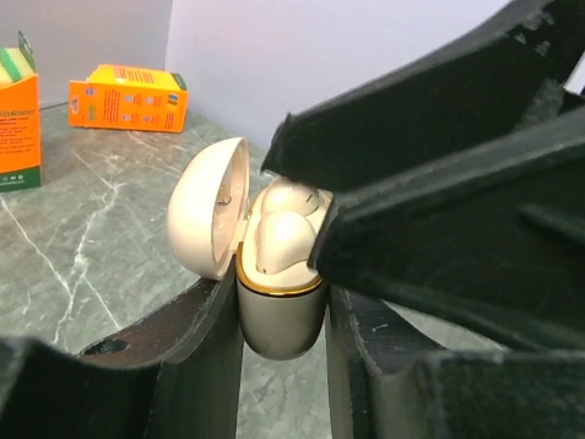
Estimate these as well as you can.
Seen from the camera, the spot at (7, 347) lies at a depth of 3.6 centimeters.
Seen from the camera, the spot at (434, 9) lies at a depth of 60.8 centimeters.
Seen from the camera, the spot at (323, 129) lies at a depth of 11.7 centimeters.
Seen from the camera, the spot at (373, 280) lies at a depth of 8.1 centimeters.
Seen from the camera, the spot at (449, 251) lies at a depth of 8.2 centimeters.
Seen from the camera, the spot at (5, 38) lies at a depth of 62.8 centimeters.
